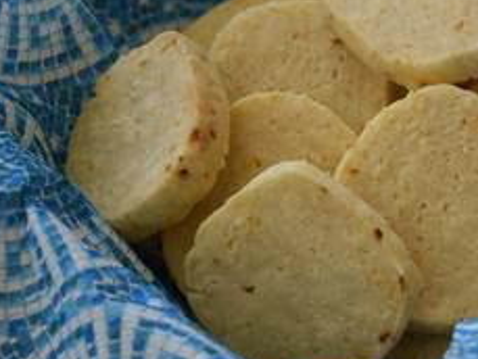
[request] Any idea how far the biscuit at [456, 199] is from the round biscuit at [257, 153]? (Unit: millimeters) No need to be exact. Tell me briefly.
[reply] Just about 44 mm.
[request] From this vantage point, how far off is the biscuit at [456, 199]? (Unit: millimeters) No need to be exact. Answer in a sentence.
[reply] It's roughly 372 mm from the lens.
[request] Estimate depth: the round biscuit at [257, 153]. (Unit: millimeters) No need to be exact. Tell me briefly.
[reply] Close to 383 mm.
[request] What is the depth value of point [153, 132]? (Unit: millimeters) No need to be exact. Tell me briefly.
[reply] Maybe 381 mm.
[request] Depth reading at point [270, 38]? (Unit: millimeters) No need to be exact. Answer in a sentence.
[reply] That's 403 mm.
